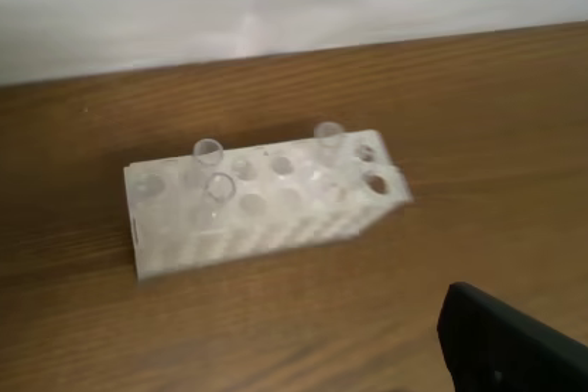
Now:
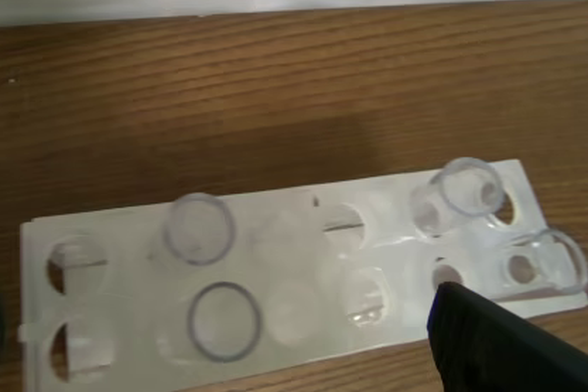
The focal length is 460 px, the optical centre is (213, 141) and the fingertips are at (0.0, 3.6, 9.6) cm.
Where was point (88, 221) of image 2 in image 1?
[156, 164]
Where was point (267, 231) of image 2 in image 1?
[243, 170]
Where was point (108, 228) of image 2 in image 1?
[165, 168]
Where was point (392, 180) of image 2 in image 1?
[306, 141]
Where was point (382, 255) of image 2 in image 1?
[301, 178]
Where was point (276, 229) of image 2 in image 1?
[246, 167]
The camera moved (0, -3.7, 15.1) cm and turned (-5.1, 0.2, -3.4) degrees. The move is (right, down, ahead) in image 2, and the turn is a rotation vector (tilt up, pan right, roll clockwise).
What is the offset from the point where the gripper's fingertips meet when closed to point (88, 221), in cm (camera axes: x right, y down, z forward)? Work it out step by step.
In image 1: (156, 164)
Lens distortion: small
Without the rotation = (156, 164) rotated by (5.1, -0.2, 3.4) degrees = (154, 120)
Parallax in y = 120 − 221 = -101 px
Pixels from centre = 120 − 141 = -21 px
Depth = (focal length × move down − pixels from centre × move ahead) ÷ parallax = (460 × (-3.7) − (-21) × 15.1) ÷ (-101) = (-1702 − (-317.1)) ÷ (-101) = -1384.9 ÷ (-101) = 13.7 cm
Right of the camera = (x − centre x) × depth ÷ focal length = (88 − 213) × 13.7 ÷ 460 = -3.7 cm
Down from the camera = (y − centre y) × depth ÷ focal length = (221 − 141) × 13.7 ÷ 460 = 2.4 cm
From the fingertips = (right, down, depth) − fingertips = (-3.7, 2.4, 13.7) − (0.0, 3.6, 9.6) = (-3.7, -1.2, 4.1) cm
Would closing now pinch that exact spot? no
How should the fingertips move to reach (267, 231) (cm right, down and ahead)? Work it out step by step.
In image 1: (243, 170)
Lens distortion: small
Without the rotation = (243, 170) rotated by (5.1, -0.2, 3.4) degrees = (241, 131)
Parallax in y = 131 − 231 = -100 px
Pixels from centre = 131 − 141 = -10 px
Depth = (focal length × move down − pixels from centre × move ahead) ÷ parallax = (460 × (-3.7) − (-10) × 15.1) ÷ (-100) = (-1702 − (-151)) ÷ (-100) = -1551 ÷ (-100) = 15.5 cm
Right of the camera = (x − centre x) × depth ÷ focal length = (267 − 213) × 15.5 ÷ 460 = 1.8 cm
Down from the camera = (y − centre y) × depth ÷ focal length = (231 − 141) × 15.5 ÷ 460 = 3.0 cm
From the fingertips = (right, down, depth) − fingertips = (1.8, 3.0, 15.5) − (0.0, 3.6, 9.6) = (1.8, -0.6, 5.9) cm
Would closing now pinch that exact spot? no
